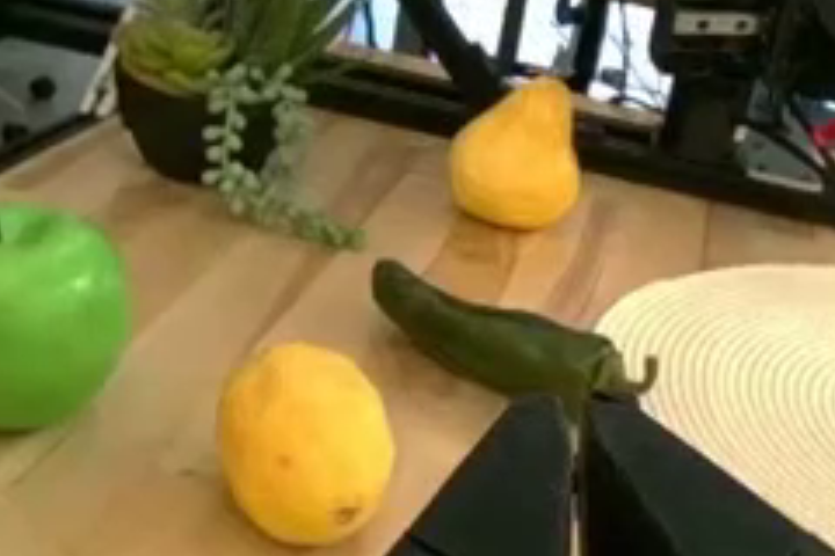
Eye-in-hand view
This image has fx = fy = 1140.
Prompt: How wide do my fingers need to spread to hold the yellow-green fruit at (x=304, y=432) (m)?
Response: roughly 0.054 m

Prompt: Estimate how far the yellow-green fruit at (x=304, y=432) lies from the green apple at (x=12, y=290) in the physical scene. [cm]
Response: roughly 11.0 cm

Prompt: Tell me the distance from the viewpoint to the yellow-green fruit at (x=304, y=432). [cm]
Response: roughly 35.4 cm

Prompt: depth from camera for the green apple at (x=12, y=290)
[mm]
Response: roughly 371 mm

